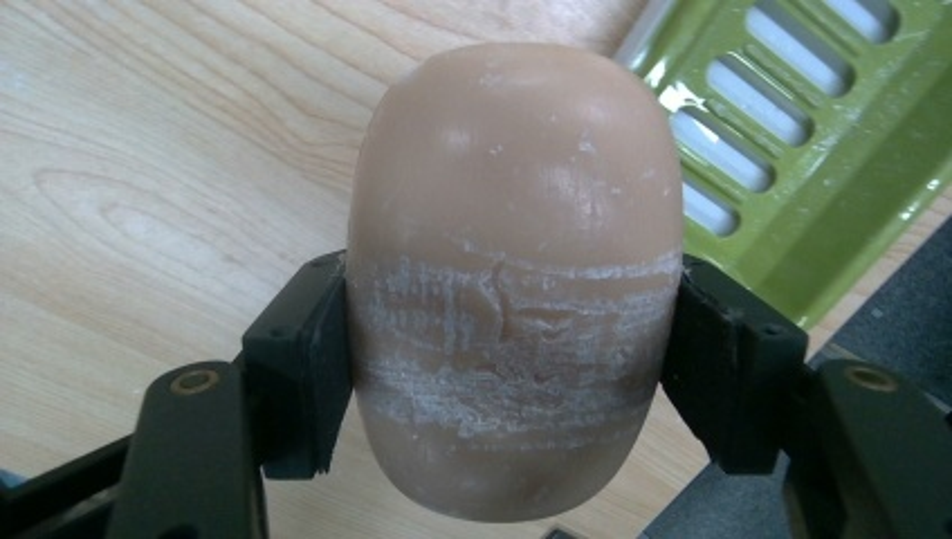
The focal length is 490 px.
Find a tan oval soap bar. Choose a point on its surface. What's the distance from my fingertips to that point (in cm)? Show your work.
Where the fingertips would meet: at (513, 297), depth ≈ 11.2 cm
Tan oval soap bar: at (513, 241), depth ≈ 6.9 cm
Forward = object depth - fingertip depth = 6.9 - 11.2 = -4.3 cm
Right of the fingertips ≈ -0.3 cm
Down from the fingertips ≈ -1.0 cm
Distance = √(forward² + right² + down²) = √((-4.3)² + (-0.3)² + (-1.0)²) = 4.4 cm
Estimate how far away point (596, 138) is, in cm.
6.8
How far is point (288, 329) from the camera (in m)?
0.07
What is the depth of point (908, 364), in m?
1.09
